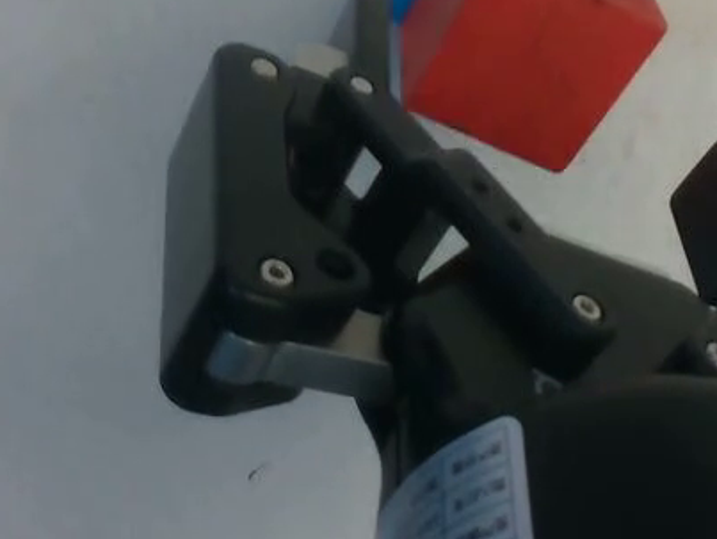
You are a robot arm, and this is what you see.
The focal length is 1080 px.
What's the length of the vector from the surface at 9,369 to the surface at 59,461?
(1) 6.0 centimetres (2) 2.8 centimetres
1
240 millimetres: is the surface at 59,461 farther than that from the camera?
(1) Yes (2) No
1
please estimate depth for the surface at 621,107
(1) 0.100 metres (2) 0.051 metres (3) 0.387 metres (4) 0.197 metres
3
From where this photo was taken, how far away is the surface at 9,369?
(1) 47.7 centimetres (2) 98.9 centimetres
1
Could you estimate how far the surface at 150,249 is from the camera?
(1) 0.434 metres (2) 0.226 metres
1
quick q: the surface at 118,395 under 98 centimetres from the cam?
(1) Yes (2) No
1
